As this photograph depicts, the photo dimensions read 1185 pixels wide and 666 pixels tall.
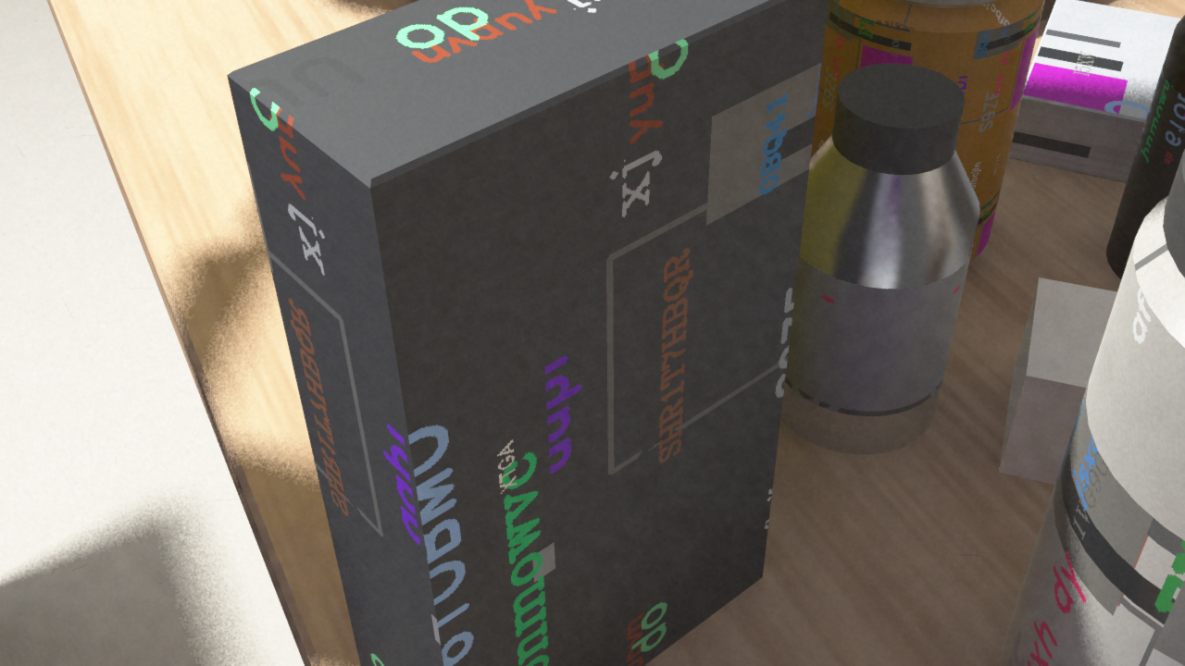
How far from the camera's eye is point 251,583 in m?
1.304

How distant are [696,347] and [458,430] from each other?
57mm

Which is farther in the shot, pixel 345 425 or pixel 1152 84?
pixel 1152 84

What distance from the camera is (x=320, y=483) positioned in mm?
263

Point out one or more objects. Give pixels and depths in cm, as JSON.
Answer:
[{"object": "bottle", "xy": [879, 263], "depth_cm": 31.8}]

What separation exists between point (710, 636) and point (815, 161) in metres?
0.121

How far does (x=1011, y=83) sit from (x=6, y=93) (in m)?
1.963

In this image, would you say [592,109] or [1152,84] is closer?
[592,109]

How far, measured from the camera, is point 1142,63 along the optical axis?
0.468m

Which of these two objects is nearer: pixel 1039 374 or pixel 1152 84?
pixel 1039 374

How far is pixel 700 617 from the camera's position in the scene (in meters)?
0.318

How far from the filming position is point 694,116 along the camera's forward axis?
21.7 cm

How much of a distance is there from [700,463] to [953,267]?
0.305ft

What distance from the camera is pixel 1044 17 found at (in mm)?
543

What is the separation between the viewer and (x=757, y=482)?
0.988 feet

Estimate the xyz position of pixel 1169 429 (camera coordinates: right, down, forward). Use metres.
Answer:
(0.093, 0.016, 0.210)

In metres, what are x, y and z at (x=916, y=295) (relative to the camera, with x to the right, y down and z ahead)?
(0.081, -0.009, 0.325)

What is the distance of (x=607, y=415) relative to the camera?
0.246m
